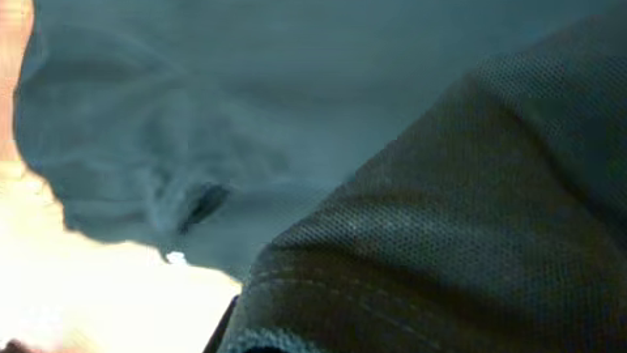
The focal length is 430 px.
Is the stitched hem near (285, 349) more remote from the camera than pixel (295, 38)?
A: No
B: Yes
A
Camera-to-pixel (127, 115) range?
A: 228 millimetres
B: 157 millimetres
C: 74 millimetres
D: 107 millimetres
A
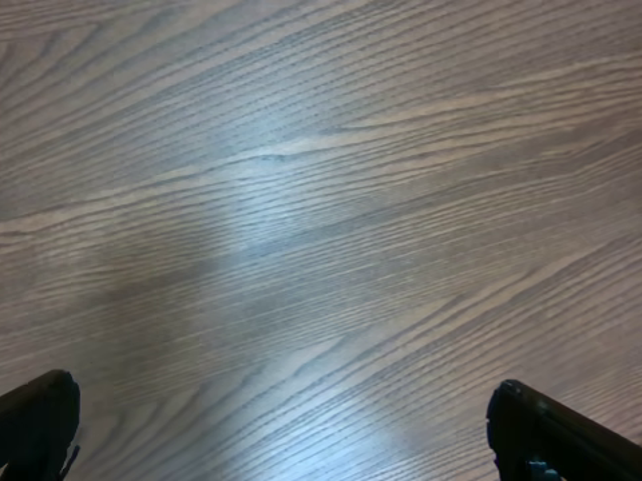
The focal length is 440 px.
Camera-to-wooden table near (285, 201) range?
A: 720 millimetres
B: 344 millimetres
B
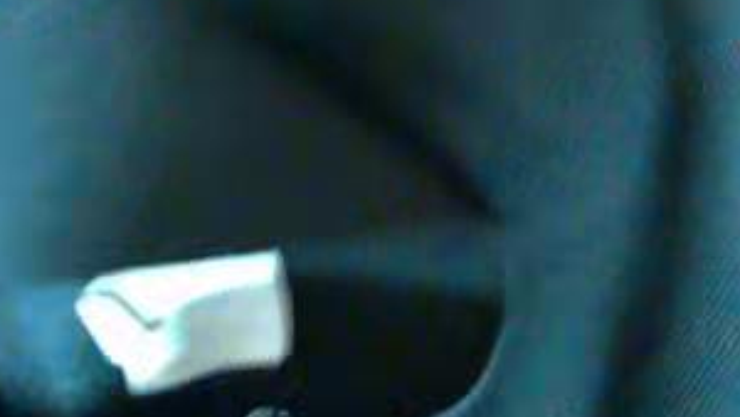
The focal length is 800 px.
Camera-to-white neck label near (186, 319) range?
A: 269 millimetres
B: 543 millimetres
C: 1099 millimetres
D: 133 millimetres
D
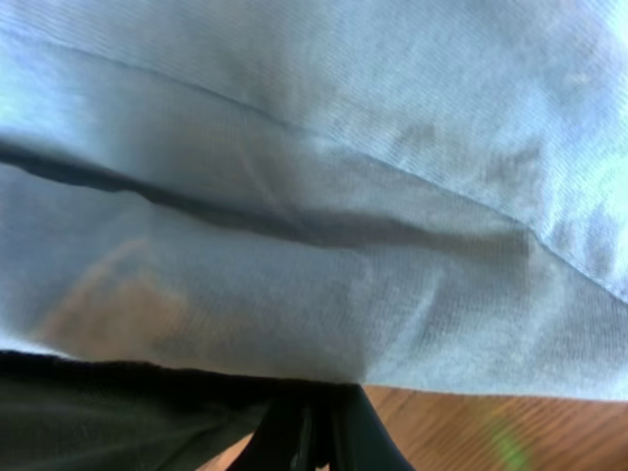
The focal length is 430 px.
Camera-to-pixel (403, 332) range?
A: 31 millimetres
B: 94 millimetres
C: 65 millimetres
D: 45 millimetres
B
